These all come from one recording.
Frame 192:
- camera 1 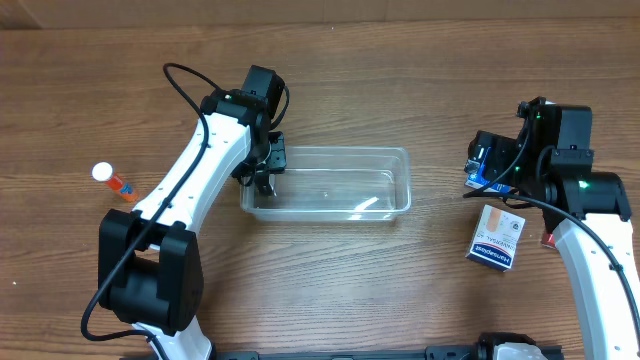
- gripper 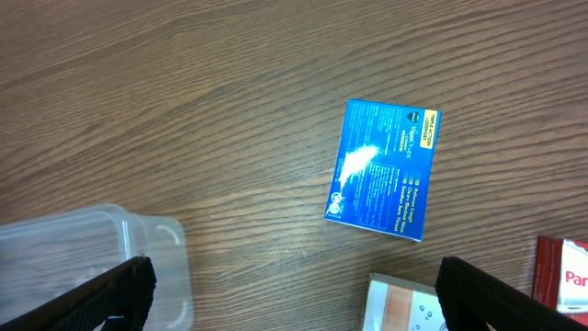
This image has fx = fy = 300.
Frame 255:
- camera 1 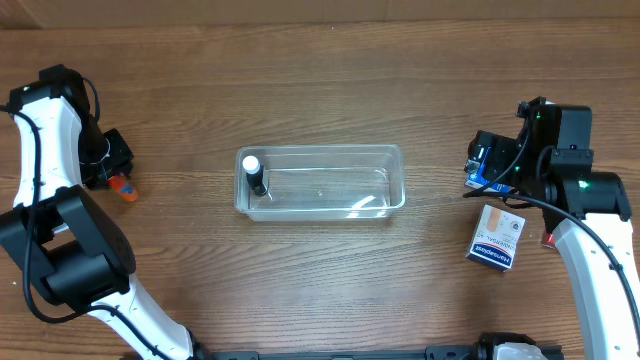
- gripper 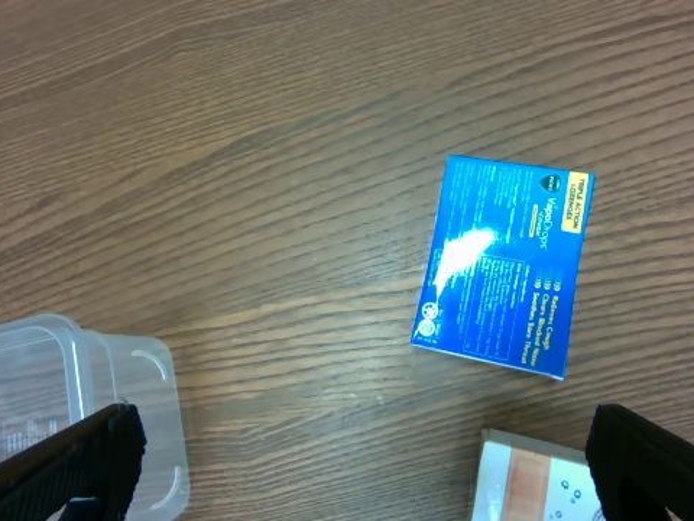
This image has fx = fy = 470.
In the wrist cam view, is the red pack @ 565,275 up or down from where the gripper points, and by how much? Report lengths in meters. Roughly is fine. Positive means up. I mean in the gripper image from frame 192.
-0.10

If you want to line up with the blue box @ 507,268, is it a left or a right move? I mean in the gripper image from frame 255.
right

